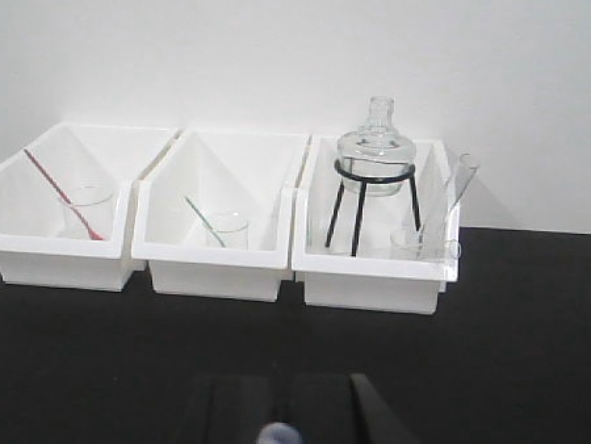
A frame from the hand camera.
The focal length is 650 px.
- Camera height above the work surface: 35 cm
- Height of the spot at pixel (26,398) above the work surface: 0 cm
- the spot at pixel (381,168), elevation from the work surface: 13 cm
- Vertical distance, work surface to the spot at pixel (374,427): 28 cm
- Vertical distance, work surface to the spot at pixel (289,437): 28 cm
